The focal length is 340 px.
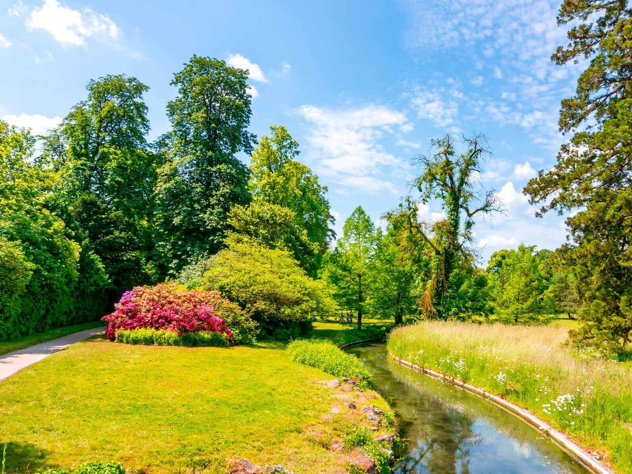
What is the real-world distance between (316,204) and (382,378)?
19.0 m

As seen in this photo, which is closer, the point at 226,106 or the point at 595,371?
the point at 595,371

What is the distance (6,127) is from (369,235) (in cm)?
2700

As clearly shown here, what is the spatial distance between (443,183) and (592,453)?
2059 cm

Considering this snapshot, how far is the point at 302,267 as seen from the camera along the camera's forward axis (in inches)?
995

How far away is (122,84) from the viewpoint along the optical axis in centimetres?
2830

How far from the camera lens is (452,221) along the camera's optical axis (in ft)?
81.1

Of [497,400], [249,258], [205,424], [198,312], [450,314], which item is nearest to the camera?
[205,424]

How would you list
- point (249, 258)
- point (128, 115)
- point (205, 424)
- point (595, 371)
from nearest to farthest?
point (205, 424) → point (595, 371) → point (249, 258) → point (128, 115)

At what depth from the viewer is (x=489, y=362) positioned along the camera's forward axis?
40.5 ft

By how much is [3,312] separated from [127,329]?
13.8ft

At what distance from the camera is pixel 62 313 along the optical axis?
19.6 metres

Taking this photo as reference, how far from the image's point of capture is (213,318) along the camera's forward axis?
1643cm

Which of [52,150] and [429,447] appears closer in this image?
[429,447]

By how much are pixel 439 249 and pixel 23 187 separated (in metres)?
24.5

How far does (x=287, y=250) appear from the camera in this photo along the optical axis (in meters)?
22.5

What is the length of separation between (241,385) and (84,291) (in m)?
17.4

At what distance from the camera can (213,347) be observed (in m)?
15.2

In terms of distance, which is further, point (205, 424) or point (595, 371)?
point (595, 371)

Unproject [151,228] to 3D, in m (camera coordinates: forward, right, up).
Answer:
(30.04, -13.50, 0.75)

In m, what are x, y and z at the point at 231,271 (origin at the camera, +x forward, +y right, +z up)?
(18.88, -4.42, -1.87)

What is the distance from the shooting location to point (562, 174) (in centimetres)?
1290

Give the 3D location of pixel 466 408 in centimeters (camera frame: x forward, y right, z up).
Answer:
(1054, 498, -563)
